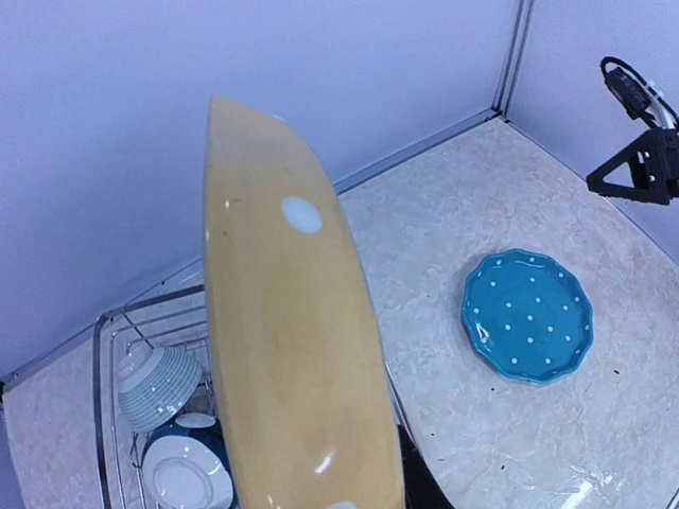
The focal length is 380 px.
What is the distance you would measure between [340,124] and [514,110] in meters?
0.47

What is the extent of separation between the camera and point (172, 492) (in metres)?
0.27

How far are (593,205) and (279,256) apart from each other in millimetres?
705

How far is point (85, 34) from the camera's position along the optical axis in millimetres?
254

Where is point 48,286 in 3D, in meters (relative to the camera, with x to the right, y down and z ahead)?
(-0.408, 0.044, 0.412)

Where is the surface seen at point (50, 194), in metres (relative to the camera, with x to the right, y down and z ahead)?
(-0.333, -0.070, 0.337)

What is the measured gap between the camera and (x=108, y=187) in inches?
15.19

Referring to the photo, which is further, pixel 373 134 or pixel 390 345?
pixel 373 134

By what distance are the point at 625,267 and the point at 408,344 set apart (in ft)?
1.31

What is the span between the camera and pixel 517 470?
1.160 ft

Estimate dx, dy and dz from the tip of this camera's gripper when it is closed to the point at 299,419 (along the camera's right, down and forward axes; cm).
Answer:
(-0.8, -2.4, -3.7)

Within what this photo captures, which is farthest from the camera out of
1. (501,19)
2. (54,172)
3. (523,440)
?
(501,19)

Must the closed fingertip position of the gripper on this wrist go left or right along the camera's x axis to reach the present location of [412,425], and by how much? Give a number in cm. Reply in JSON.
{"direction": "right", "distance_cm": 8.1}

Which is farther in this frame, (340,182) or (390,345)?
(340,182)

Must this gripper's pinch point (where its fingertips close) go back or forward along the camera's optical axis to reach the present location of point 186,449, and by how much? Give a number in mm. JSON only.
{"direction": "forward", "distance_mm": 192}

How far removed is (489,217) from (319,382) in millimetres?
568

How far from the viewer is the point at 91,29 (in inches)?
10.01

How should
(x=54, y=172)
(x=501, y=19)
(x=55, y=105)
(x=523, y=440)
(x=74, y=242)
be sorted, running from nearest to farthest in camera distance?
(x=55, y=105) → (x=54, y=172) → (x=523, y=440) → (x=74, y=242) → (x=501, y=19)

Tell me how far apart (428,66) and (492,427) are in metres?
0.55

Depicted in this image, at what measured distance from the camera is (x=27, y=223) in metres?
0.34

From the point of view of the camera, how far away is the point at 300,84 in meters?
0.46

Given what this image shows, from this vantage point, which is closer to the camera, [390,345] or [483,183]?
[390,345]

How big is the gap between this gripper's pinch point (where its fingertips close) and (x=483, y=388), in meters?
0.38

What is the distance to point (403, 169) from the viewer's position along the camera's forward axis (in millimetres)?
640

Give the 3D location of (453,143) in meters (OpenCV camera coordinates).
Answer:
(0.217, -0.215, 0.678)

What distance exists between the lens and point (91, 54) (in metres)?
0.27

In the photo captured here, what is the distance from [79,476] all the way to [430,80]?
2.703 feet
